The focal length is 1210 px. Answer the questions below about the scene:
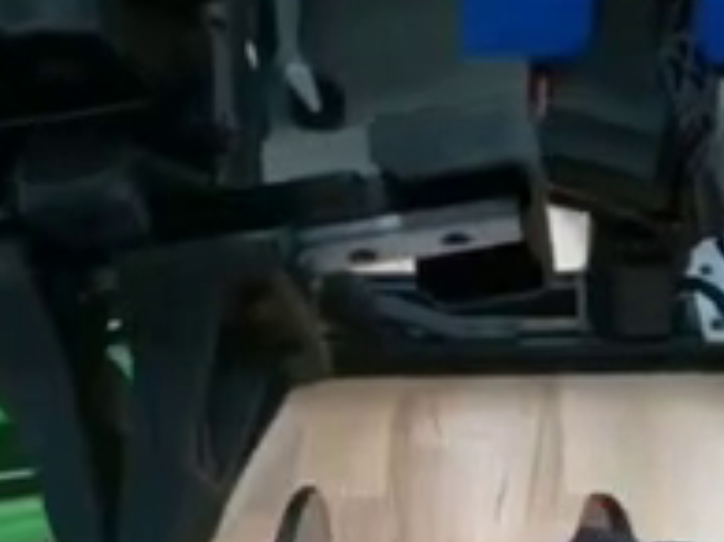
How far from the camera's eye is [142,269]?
9.83 inches

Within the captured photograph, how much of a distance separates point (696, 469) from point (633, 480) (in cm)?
3.3

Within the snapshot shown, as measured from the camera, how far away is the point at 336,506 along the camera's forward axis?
569 millimetres

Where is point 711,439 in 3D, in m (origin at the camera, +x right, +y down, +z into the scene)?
(0.177, 0.085, 0.586)

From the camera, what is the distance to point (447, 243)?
0.266 meters

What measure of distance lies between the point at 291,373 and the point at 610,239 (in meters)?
0.370

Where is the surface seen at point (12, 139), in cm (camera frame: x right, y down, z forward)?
(-6.8, -2.5, 25.4)

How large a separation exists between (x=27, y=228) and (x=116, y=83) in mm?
38

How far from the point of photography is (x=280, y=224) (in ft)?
0.851

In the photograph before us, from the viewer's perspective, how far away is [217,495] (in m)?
0.244

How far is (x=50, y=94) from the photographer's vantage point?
0.240m

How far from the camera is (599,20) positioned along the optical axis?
553 mm

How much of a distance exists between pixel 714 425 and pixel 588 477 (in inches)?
3.06

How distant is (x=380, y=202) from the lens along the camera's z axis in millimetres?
259

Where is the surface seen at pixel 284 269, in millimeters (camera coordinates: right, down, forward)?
(-15, 0, 251)

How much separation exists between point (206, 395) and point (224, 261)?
1.06 inches

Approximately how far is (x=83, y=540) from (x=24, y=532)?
13.33 inches

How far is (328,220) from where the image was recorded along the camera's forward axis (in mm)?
262
